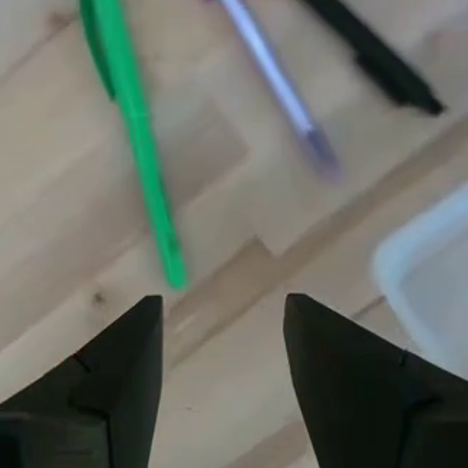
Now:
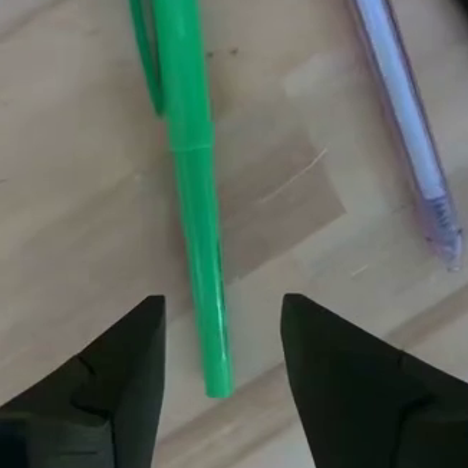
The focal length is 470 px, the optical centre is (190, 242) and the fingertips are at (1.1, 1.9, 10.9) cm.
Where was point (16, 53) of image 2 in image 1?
[26, 74]
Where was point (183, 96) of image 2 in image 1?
[123, 86]
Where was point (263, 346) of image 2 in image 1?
[209, 252]
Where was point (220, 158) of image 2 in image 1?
[156, 123]
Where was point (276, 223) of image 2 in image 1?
[202, 163]
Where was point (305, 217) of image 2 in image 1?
[222, 158]
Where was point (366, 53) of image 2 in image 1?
[242, 43]
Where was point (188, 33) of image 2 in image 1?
[121, 40]
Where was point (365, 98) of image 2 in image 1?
[251, 74]
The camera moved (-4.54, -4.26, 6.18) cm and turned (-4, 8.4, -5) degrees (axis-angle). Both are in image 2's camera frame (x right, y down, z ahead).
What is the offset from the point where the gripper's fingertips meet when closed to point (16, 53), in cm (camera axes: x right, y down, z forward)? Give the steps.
Match in image 1: (26, 74)
Lens distortion: small
With the camera's turn undone = (26, 74) rotated by (4, -8.4, 5) degrees = (-44, 5)
Parallax in x = -44 − 16 = -60 px
Pixels from centre = -44 − 190 = -234 px
Depth = (focal length × move right − pixels from centre × move ahead) ÷ parallax = (470 × (-4.54) − (-234) × 6.18) ÷ (-60) = (-2133.8 − (-1446.12)) ÷ (-60) = -687.68 ÷ (-60) = 11.5 cm
Right of the camera = (x − centre x) × depth ÷ focal length = (16 − 190) × 11.5 ÷ 470 = -4.3 cm
Down from the camera = (y − centre y) × depth ÷ focal length = (53 − 242) × 11.5 ÷ 470 = -4.6 cm
From the fingertips = (right, down, depth) − fingertips = (-4.3, -4.6, 11.5) − (1.1, 1.9, 10.9) = (-5.4, -6.5, 0.6) cm
Between the fingers? no
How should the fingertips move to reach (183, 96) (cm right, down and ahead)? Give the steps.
Match in image 1: (123, 86)
Lens distortion: small
With the camera's turn undone = (123, 86) rotated by (4, -8.4, 5) degrees = (64, 34)
Parallax in x = 64 − 183 = -119 px
Pixels from centre = 64 − 190 = -126 px
Depth = (focal length × move right − pixels from centre × move ahead) ÷ parallax = (470 × (-4.54) − (-126) × 6.18) ÷ (-119) = (-2133.8 − (-778.68)) ÷ (-119) = -1355.12 ÷ (-119) = 11.4 cm
Right of the camera = (x − centre x) × depth ÷ focal length = (183 − 190) × 11.4 ÷ 470 = -0.2 cm
Down from the camera = (y − centre y) × depth ÷ focal length = (96 − 242) × 11.4 ÷ 470 = -3.5 cm
From the fingertips = (right, down, depth) − fingertips = (-0.2, -3.5, 11.4) − (1.1, 1.9, 10.9) = (-1.3, -5.4, 0.5) cm
Between the fingers? no
